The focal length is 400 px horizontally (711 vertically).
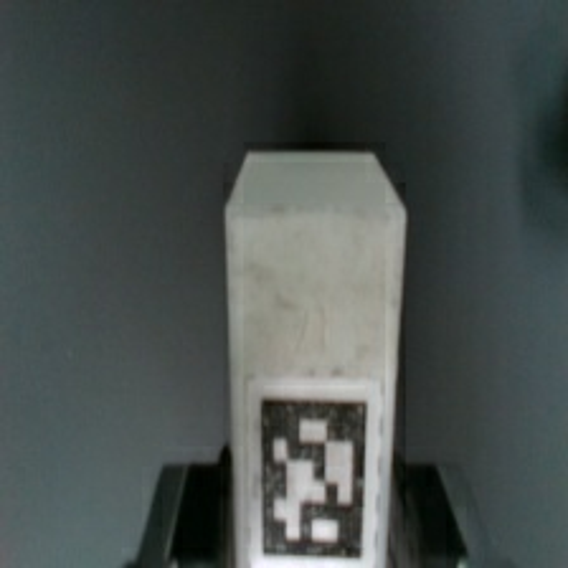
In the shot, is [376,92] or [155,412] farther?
[155,412]

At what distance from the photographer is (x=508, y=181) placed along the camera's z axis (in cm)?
10.5

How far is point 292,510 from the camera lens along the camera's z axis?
0.075m

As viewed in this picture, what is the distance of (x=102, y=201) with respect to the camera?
0.117 meters

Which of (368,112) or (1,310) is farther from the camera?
(1,310)

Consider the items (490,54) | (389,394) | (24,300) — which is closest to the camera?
(389,394)

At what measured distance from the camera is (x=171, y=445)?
12.8 centimetres

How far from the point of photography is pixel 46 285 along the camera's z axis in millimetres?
124

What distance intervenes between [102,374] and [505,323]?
0.394 ft

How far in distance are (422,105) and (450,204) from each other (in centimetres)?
1.7

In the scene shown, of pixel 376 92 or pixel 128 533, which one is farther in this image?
pixel 128 533

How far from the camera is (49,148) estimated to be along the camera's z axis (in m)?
0.116

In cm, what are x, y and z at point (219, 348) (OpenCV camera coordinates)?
(-2.1, 1.2, 12.1)

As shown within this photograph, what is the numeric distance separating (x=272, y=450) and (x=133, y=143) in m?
0.070

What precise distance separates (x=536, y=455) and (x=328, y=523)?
0.251 feet

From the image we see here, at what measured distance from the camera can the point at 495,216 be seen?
0.107 m

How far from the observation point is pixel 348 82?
10.5cm

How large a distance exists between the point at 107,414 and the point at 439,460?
0.340 ft

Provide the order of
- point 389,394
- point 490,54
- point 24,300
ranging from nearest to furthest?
point 389,394 < point 490,54 < point 24,300

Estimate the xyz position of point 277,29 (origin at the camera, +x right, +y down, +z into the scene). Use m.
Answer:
(-0.003, -0.037, 0.105)

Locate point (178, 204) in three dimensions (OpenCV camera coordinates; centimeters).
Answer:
(-3.1, -1.2, 11.5)

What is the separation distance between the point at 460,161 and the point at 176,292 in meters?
0.082

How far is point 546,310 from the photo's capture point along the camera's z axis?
10.9 centimetres
